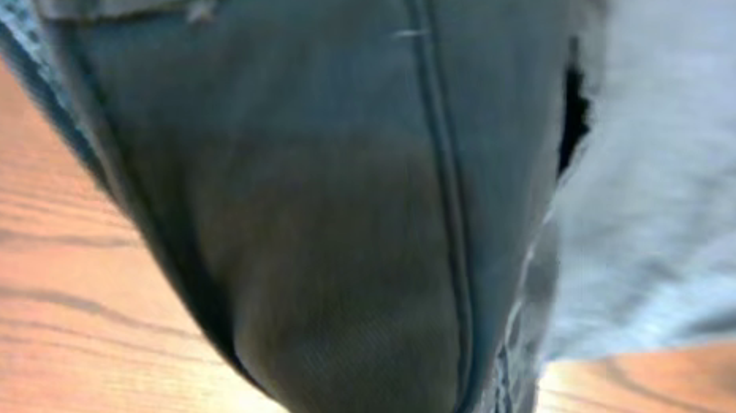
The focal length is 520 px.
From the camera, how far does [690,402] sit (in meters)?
0.34

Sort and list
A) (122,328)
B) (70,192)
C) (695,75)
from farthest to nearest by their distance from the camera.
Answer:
1. (122,328)
2. (70,192)
3. (695,75)

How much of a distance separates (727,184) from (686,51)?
3.30 inches

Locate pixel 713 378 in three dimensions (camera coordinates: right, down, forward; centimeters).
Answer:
(23.7, 11.8, 32.8)

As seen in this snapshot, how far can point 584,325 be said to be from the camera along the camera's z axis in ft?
1.06

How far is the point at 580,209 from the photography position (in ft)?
0.99

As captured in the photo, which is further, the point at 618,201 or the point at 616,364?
the point at 616,364

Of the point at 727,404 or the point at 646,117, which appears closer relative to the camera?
the point at 646,117

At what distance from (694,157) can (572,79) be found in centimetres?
8.7

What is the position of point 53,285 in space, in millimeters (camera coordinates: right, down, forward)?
(-205, 52, 349)

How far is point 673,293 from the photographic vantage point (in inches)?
12.10

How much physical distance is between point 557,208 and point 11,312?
0.36m

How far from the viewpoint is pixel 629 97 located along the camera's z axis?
0.28 meters

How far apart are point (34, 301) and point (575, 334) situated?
360mm

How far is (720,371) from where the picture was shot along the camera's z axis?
0.33 meters

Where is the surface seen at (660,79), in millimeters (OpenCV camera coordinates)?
(160, -69, 271)

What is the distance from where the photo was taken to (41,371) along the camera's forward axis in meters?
0.37

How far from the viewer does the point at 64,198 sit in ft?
1.08

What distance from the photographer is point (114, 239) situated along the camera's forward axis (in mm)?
334

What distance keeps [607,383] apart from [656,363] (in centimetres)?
3.5

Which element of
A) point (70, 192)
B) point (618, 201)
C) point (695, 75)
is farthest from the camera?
point (70, 192)

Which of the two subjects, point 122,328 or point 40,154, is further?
point 122,328

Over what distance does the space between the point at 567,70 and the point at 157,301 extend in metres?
0.29
